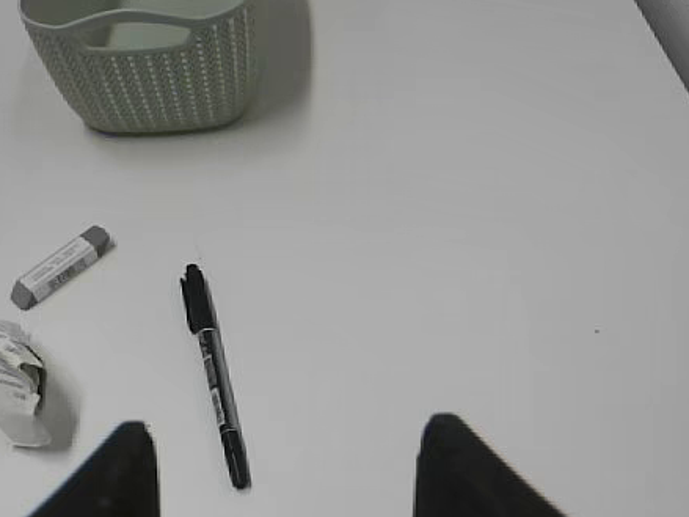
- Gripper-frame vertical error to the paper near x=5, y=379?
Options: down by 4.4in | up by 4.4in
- down by 4.4in
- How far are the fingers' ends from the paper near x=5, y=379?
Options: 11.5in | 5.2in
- 11.5in
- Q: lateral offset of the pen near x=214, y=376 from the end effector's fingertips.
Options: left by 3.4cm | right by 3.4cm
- left by 3.4cm
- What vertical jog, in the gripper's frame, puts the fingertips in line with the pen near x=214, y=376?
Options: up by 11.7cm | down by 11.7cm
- down by 11.7cm
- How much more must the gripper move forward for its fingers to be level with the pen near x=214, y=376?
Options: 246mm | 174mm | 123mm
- 246mm
